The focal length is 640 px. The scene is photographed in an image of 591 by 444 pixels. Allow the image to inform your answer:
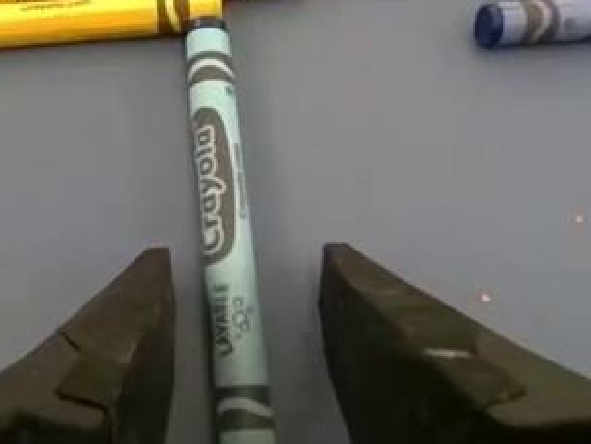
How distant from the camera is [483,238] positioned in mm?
120

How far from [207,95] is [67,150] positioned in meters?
0.03

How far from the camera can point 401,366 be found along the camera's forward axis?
79mm

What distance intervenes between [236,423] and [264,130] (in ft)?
0.17

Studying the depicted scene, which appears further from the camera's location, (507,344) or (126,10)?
(126,10)

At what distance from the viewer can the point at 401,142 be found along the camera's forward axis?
12.5 centimetres

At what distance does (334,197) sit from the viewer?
4.68 inches

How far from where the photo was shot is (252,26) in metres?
0.13

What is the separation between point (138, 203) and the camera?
0.11 metres

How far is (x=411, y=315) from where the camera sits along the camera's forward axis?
0.274ft

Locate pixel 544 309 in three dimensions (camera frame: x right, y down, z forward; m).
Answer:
(0.041, 0.014, 0.117)

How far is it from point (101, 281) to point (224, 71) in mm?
45

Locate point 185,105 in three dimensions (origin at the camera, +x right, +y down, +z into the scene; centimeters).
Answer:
(-2.1, -2.3, 12.1)

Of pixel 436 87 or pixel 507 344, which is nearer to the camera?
pixel 507 344

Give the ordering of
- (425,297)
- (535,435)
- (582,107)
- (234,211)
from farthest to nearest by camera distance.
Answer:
(582,107) → (234,211) → (425,297) → (535,435)

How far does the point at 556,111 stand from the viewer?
13.1 cm

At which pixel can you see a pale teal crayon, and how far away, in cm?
[220,254], 10.8 cm

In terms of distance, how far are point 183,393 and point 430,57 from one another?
8.0 cm
